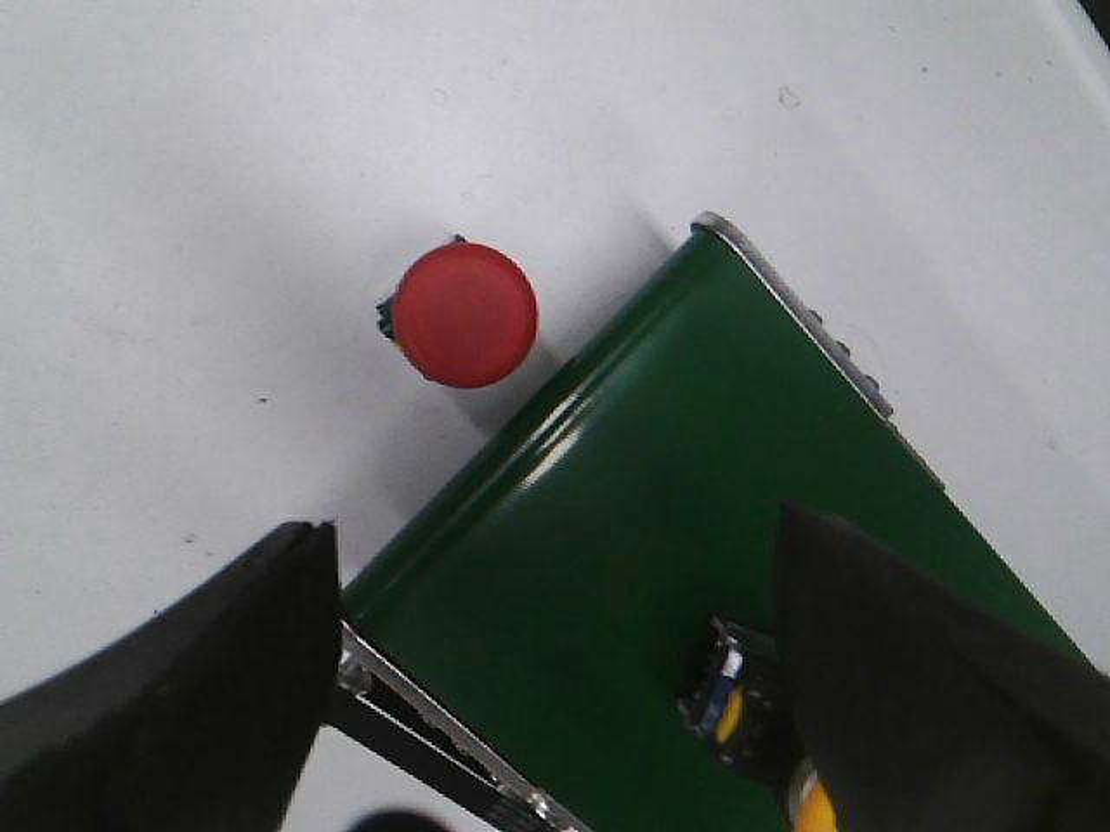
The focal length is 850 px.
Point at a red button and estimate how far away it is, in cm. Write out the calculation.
Position in the image: (463, 302)
Edge pixels: (414, 265), (516, 366)
Span in pixels = sqrt((516 - 414)^2 + (366 - 265)^2) = 144 px
Actual span ≈ 3.8 cm
Distance = focal length * actual span / span in pixels = 850 * 3.8 / 144 = 22.4 cm
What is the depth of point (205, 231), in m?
0.278
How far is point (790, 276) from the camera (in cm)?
32.4
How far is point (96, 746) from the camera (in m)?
0.064
